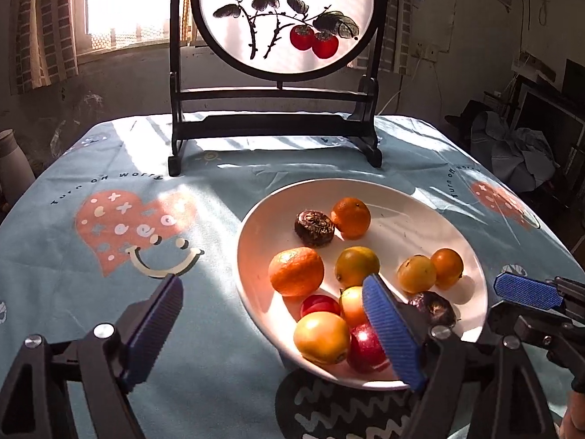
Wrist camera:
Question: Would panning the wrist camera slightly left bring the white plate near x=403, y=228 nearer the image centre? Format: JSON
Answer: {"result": "no"}

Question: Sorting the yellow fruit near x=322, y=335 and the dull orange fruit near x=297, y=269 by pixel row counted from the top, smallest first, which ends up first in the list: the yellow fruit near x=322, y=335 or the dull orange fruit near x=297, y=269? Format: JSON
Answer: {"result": "the dull orange fruit"}

